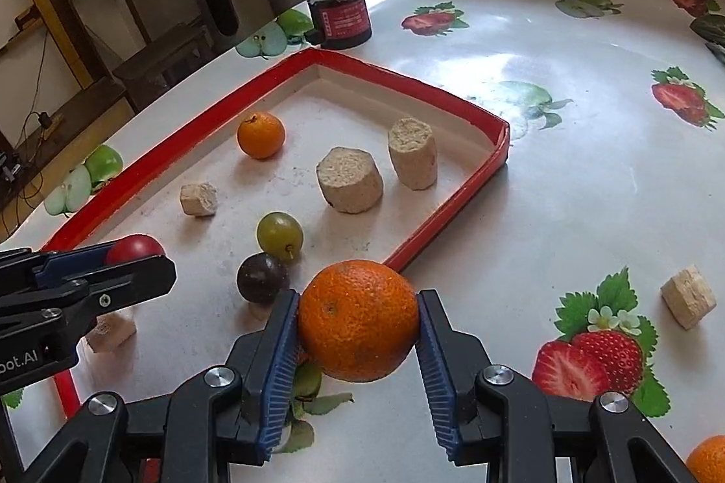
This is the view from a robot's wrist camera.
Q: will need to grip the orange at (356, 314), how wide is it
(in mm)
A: Just about 33 mm.
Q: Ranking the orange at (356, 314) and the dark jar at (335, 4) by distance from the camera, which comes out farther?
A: Probably the dark jar.
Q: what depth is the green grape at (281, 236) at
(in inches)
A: About 8.3 in from the camera.
